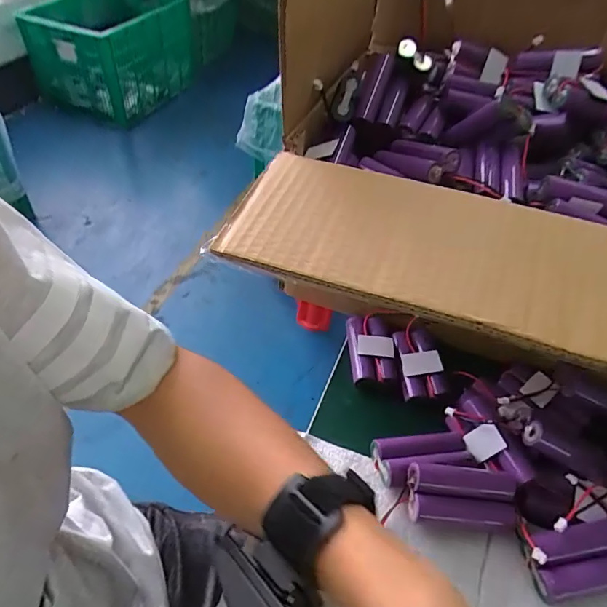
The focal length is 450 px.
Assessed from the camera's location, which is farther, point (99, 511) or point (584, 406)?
point (99, 511)

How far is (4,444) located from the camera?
9.80 inches

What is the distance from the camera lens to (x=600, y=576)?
266 millimetres

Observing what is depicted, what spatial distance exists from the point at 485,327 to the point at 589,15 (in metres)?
0.356

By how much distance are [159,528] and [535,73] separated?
1.817ft

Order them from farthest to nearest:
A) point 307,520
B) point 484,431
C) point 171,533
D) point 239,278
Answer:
point 239,278 > point 171,533 > point 484,431 > point 307,520

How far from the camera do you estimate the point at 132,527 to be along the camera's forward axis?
429mm

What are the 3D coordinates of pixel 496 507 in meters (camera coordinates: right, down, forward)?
(0.123, 0.130, 0.289)

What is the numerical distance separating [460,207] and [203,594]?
42.2 cm

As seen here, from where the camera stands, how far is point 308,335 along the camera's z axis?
53.75 inches

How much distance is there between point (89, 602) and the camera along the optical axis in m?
0.354

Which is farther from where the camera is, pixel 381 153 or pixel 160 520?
pixel 160 520

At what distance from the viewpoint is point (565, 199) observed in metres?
0.303

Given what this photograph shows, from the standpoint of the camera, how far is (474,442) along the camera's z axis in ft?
1.054

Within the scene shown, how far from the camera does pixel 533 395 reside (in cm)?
35.1

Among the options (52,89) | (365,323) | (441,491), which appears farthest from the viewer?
(52,89)

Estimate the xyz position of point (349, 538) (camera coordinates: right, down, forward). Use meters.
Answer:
(0.021, 0.108, 0.208)

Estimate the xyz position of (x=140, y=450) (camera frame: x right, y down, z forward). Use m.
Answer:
(-0.240, 0.216, 0.669)

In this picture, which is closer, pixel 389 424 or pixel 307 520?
pixel 307 520

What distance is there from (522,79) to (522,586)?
1.251 feet

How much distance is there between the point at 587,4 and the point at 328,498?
1.425 feet

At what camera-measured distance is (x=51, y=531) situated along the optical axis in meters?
0.313

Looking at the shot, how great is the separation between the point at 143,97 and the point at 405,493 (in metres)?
2.176
